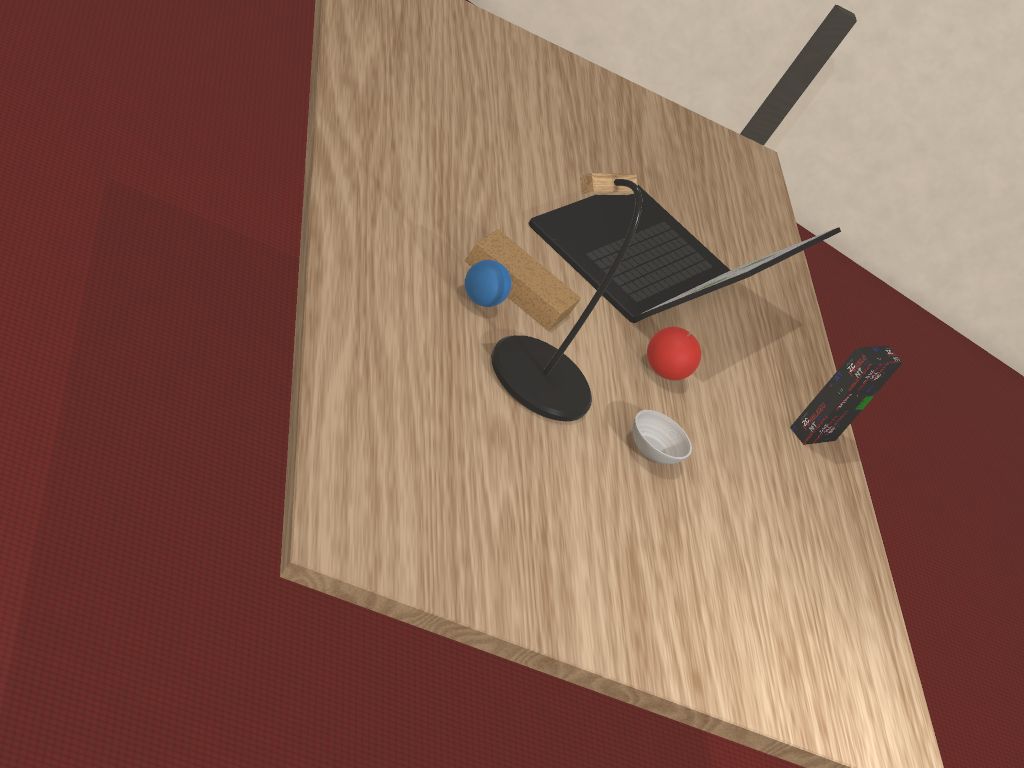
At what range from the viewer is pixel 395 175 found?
302.2 centimetres

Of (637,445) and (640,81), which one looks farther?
(640,81)

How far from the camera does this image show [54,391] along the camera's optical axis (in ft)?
11.811

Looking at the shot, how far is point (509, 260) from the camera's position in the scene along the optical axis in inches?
115.79

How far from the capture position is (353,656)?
3509 mm

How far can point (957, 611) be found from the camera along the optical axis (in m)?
4.657

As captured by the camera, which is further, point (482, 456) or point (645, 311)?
point (645, 311)

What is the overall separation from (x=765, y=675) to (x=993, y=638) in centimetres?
220.6

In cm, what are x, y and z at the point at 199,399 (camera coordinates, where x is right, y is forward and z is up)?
(-58.3, 379.3, -2.9)

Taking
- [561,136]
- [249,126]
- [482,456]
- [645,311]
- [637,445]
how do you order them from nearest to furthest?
1. [482,456]
2. [637,445]
3. [645,311]
4. [561,136]
5. [249,126]

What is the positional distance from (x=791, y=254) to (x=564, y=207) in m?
0.373

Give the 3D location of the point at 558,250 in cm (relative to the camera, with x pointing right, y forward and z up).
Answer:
(7.1, 310.2, 20.4)

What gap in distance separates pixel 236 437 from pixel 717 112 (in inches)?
90.84

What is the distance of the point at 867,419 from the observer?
509.8 cm

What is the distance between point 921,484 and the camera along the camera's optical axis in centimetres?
500.1

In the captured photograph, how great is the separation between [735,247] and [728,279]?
1.586 feet

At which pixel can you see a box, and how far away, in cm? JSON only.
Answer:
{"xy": [846, 394], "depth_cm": 301.6}

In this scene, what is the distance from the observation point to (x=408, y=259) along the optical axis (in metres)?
2.873
